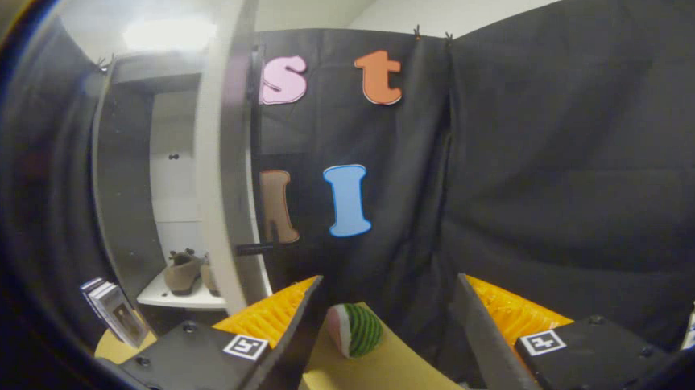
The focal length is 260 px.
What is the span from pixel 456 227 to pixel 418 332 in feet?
2.27

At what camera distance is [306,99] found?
0.90 metres

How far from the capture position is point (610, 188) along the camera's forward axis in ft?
1.30

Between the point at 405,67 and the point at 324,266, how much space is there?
0.97 metres

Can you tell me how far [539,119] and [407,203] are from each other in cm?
60.0

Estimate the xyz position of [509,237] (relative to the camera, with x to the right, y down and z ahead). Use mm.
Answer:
(507, 168, 720)

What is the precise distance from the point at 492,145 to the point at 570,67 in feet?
1.34

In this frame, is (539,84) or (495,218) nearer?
(539,84)

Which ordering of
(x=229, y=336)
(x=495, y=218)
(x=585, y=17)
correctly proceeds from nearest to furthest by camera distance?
(x=229, y=336), (x=585, y=17), (x=495, y=218)

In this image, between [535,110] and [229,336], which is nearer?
[229,336]

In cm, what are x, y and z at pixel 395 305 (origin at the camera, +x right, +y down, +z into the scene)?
(19.1, 57.3, 108.1)

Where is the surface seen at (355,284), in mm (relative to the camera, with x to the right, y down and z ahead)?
(20, 420, 1029)

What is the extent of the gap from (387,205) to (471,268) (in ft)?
1.42

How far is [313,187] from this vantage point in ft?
3.10

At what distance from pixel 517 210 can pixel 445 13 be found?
1.06m

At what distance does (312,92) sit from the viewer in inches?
35.47

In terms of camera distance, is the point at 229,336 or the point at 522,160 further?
the point at 522,160

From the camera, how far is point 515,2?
1.793 ft

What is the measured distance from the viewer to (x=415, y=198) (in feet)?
3.29

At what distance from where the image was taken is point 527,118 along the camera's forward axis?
62.5 cm

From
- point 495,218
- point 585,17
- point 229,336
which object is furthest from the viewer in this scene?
point 495,218

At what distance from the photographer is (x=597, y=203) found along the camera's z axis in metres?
0.43

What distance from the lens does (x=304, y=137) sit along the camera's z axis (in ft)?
3.01
